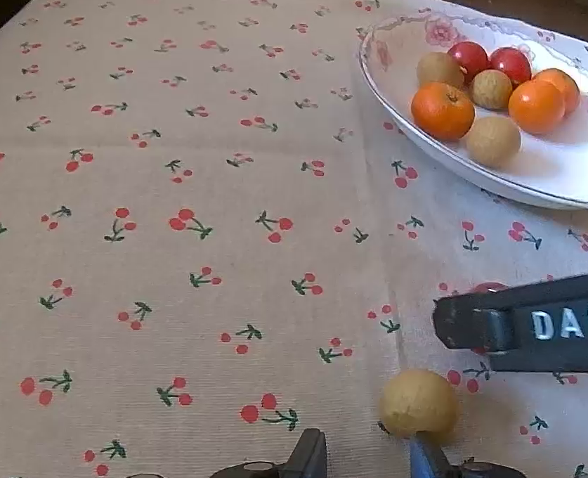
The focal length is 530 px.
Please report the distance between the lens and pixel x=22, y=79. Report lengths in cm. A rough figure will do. 28
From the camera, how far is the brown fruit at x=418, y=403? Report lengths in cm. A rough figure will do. 16
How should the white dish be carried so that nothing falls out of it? Keep it level
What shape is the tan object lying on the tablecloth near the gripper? Round, like a ball
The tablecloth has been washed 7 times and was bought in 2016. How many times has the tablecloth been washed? The tablecloth has been washed 7 times.
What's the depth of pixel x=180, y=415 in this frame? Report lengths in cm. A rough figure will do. 17
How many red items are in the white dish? There are two red items in the dish.
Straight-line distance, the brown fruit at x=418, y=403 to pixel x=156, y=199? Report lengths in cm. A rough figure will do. 14
